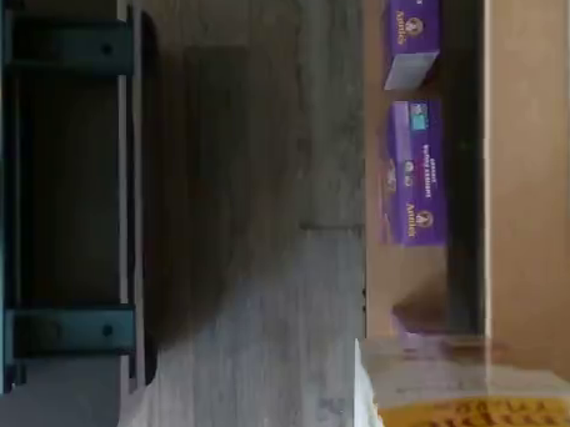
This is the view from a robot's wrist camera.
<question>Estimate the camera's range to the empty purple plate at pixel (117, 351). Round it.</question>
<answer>I can't find the empty purple plate in this picture.</answer>
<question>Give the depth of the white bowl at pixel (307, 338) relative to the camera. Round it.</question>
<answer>This photo doesn't show any white bowl.</answer>
